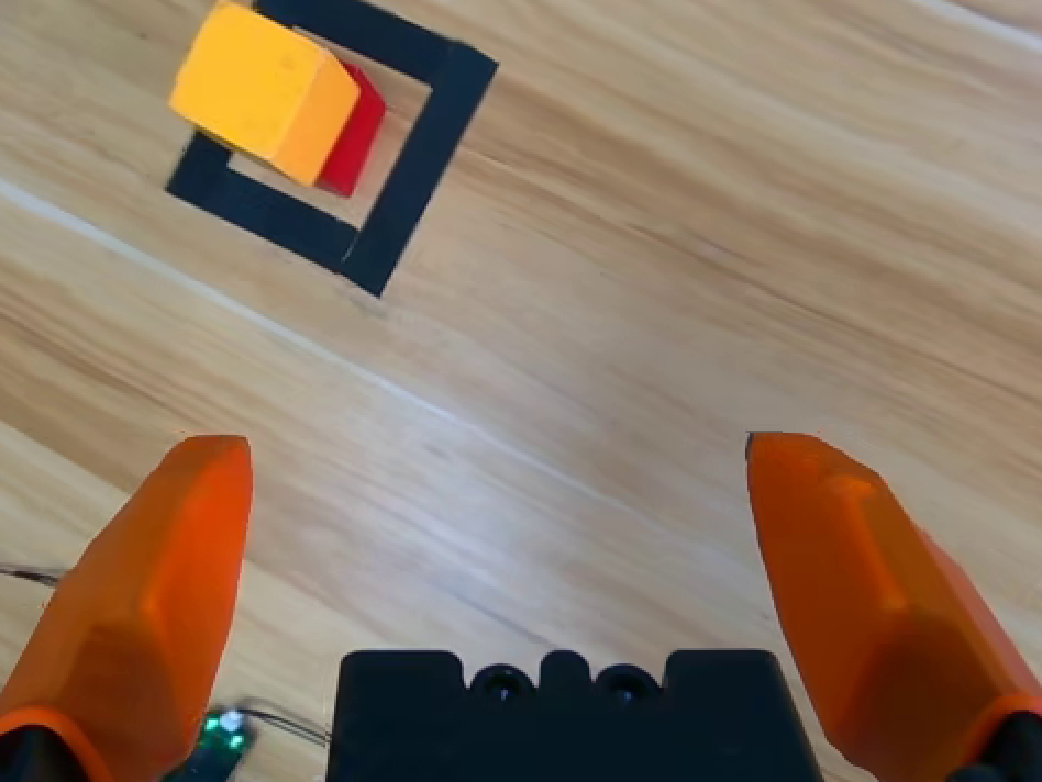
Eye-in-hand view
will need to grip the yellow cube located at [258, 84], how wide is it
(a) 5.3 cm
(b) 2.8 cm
(a)
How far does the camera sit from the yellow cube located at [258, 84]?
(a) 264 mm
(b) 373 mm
(a)
